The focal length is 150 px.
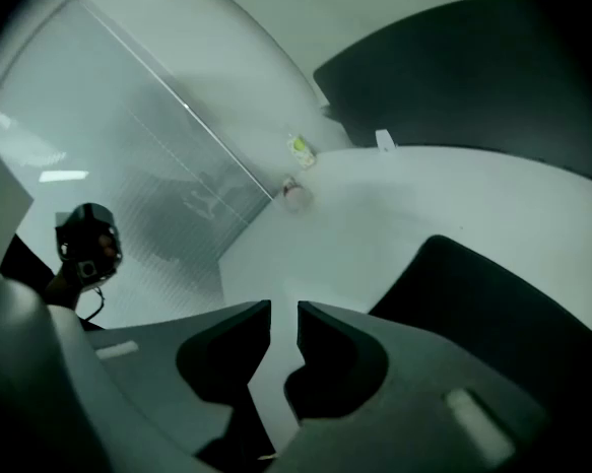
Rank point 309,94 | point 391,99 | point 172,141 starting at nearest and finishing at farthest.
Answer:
point 391,99
point 172,141
point 309,94

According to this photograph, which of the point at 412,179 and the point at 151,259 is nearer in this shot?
the point at 412,179

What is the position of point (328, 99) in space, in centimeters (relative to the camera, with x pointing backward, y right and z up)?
(-32.3, 9.4, 36.6)

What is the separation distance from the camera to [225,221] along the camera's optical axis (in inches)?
22.35

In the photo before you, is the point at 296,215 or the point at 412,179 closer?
the point at 412,179

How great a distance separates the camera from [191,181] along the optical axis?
455 mm

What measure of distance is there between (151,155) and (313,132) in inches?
24.86

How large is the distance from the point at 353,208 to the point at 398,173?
0.430 ft

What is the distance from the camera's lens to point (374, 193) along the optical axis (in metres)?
0.306

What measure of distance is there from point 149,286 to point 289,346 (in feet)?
2.008

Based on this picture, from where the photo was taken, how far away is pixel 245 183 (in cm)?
55.4

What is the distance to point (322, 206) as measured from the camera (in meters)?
0.392

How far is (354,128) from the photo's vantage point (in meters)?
0.357

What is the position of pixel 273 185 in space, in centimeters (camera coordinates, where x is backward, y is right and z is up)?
(-59.8, -9.0, 21.0)

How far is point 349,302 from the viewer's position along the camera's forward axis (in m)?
0.218

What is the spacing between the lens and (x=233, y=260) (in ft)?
1.708

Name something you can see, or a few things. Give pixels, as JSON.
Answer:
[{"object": "mat", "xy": [491, 315]}]

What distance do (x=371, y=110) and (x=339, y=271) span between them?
0.372 m
